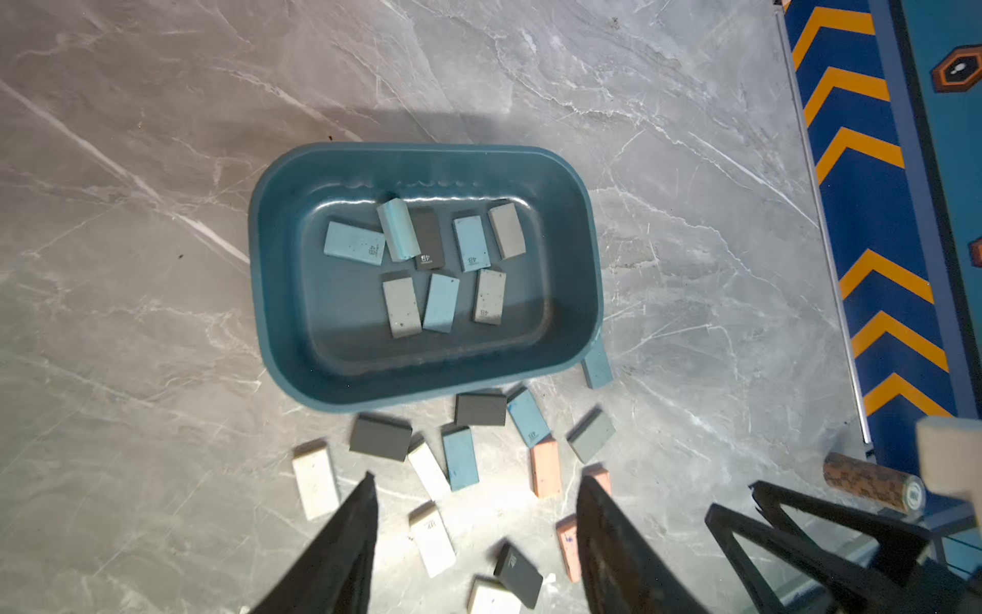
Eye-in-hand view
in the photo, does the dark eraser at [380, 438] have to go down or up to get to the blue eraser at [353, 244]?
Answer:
Up
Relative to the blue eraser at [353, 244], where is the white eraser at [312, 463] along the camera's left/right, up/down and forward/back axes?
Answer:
Left by 2.5 cm, down by 15.7 cm, back by 1.5 cm
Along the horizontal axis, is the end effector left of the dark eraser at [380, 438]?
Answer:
No
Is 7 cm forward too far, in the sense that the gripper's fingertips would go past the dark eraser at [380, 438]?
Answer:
No
